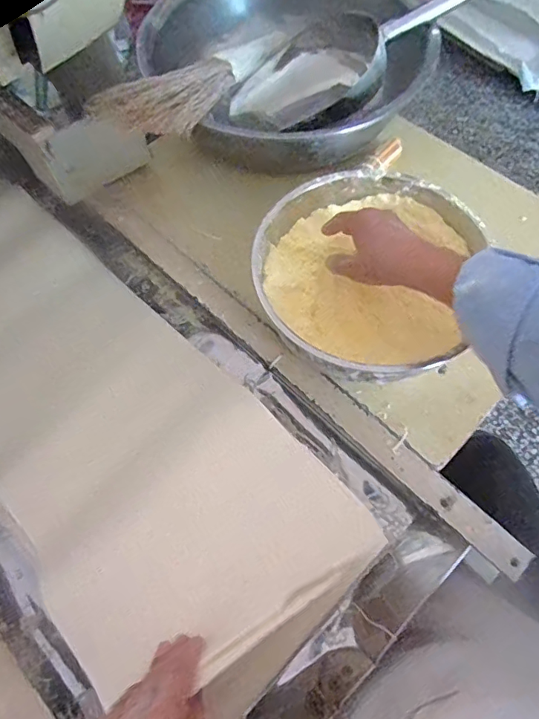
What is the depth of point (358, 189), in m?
0.492
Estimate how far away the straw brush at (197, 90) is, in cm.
60.0
